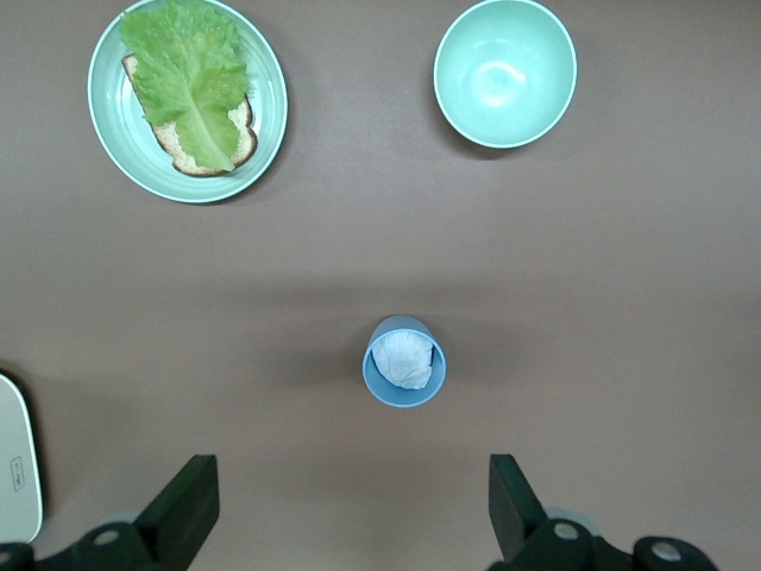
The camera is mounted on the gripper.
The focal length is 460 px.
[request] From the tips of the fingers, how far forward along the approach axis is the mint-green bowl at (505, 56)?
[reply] 32.8 centimeters along the approach axis.
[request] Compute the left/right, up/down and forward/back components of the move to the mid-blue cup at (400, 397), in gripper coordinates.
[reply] Measured from the fingertips in the end effector's frame, the mid-blue cup at (400, 397) lies 2.6 centimeters to the right, 7.1 centimeters down and 29.3 centimeters forward.
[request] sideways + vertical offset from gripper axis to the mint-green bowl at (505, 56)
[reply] The gripper should go 13.4 centimeters to the right and 27.3 centimeters up.
